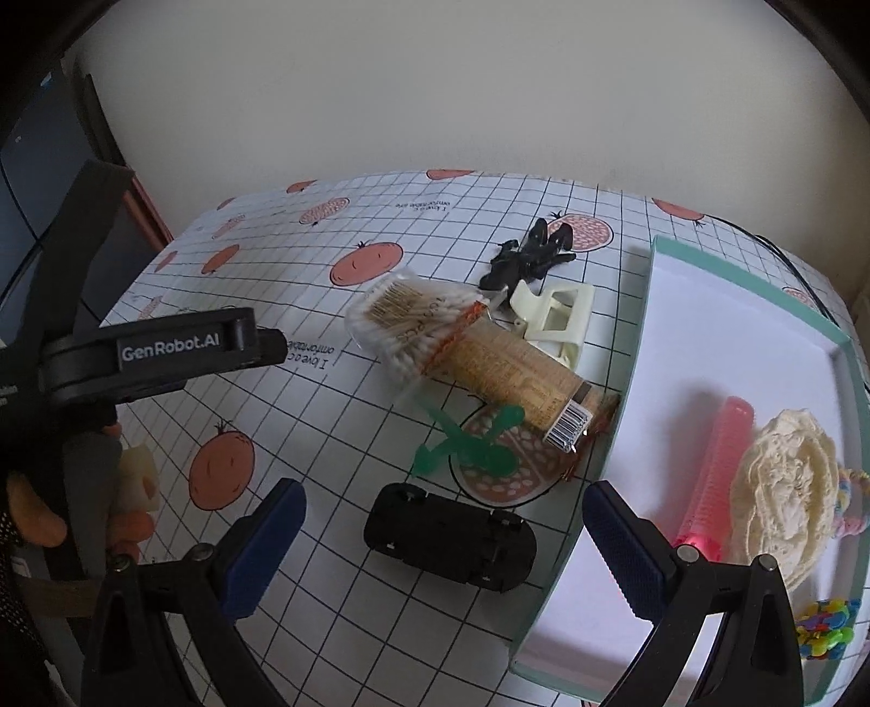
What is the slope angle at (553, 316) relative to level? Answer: 11 deg
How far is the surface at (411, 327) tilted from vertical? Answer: 78 deg
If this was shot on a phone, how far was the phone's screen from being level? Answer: 40 deg
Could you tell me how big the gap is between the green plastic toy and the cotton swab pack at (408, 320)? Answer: 0.9 inches
